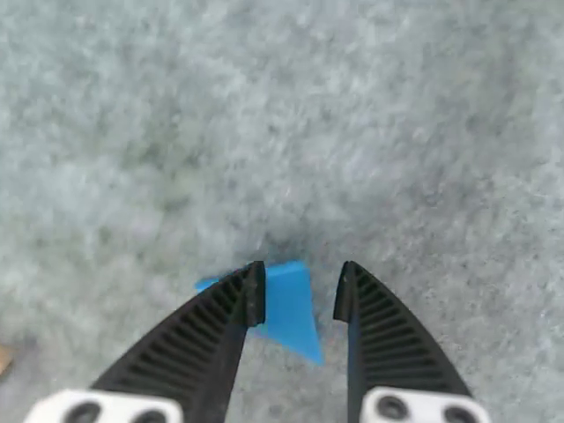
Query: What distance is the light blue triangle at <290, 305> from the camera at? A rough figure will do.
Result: Approximately 13 centimetres
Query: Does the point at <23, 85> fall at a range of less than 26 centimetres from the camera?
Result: Yes
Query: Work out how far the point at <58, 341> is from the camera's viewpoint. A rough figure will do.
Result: Approximately 12 centimetres
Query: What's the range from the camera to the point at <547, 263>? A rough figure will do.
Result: Approximately 15 centimetres
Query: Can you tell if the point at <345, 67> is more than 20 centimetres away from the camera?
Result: No
